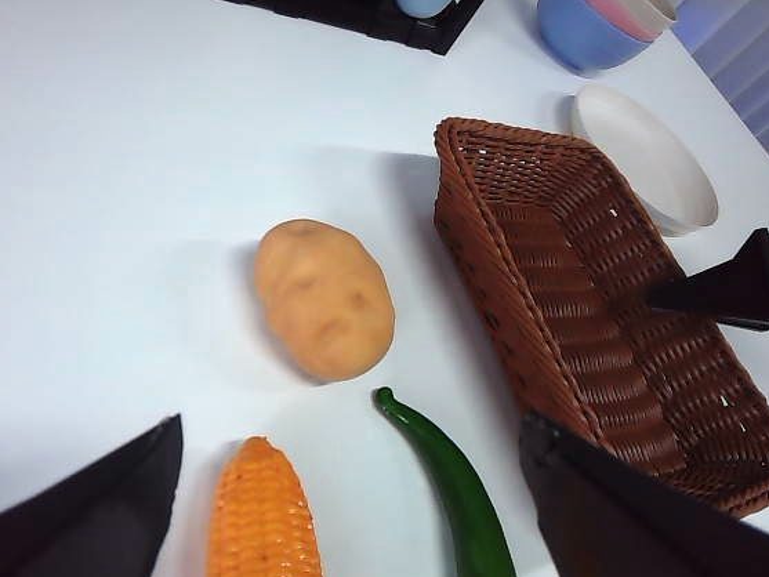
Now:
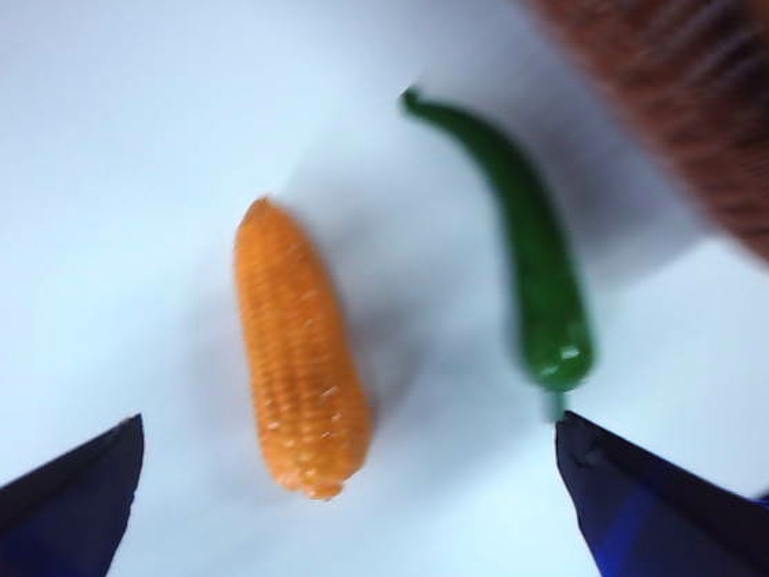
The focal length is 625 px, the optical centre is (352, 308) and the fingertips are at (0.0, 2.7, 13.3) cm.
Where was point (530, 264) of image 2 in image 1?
out of view
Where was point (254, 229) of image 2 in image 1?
[251, 461]
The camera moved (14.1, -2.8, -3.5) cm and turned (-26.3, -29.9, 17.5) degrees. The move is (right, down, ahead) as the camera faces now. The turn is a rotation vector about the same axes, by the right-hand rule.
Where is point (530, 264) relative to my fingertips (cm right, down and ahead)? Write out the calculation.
Match in image 1: out of view, so can't triangulate
Depth ~ 26.9 cm
Right of the camera = (x - centre x) * depth / focal length = (530 - 352) * 26.9 / 625 = 7.7 cm
Down from the camera = (y - centre y) * depth / focal length = (264 - 308) * 26.9 / 625 = -1.9 cm
From the fingertips = (right, down, depth) - fingertips = (7.7, -1.9, 26.9) - (0.0, 2.7, 13.3) = (7.7, -4.6, 13.6) cm
Between the fingers? no
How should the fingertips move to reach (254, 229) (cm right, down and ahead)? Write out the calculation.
Match in image 1: (251, 461)
Lens distortion: small
Corrected for the turn = (251, 461) rotated by (26.3, 29.9, -17.5) degrees = (597, 138)
Parallax in x = 597 - 254 = 343 px
Pixels from centre = 597 - 352 = 245 px
Depth = (focal length * move right - pixels from centre * move ahead) / parallax = (625 * 14.1 - 245 * (-3.5)) / 343 = (8812.5 - (-857.5)) / 343 = 9670 / 343 = 28.2 cm
Right of the camera = (x - centre x) * depth / focal length = (254 - 352) * 28.2 / 625 = -4.4 cm
Down from the camera = (y - centre y) * depth / focal length = (229 - 308) * 28.2 / 625 = -3.6 cm
From the fingertips = (right, down, depth) - fingertips = (-4.4, -3.6, 28.2) - (0.0, 2.7, 13.3) = (-4.4, -6.3, 14.9) cm
Between the fingers? no
